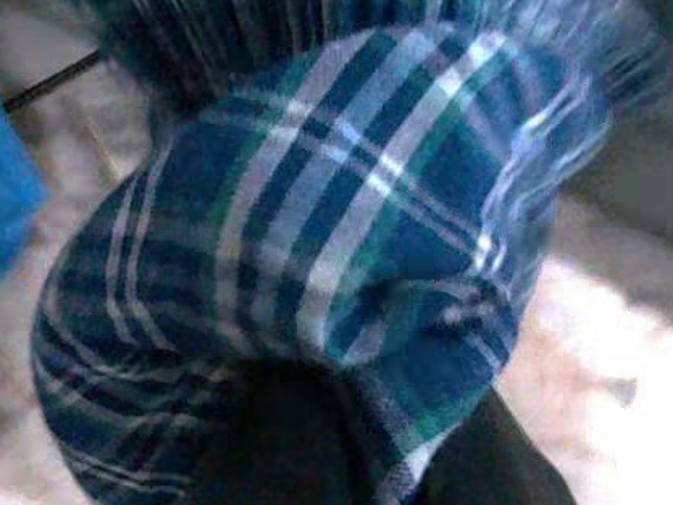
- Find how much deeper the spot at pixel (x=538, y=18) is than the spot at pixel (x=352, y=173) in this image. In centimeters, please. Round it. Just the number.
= 2
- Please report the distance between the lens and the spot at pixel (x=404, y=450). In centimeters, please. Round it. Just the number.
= 6
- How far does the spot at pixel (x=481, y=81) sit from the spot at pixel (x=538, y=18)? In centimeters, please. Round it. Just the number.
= 2
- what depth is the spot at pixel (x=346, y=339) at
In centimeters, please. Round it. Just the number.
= 7
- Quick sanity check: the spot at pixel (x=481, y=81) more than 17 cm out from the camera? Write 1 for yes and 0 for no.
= 0
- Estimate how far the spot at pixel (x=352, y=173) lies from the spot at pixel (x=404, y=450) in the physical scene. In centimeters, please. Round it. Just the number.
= 3
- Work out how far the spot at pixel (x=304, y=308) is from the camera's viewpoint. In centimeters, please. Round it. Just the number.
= 7
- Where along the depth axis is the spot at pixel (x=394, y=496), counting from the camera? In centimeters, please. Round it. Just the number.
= 6
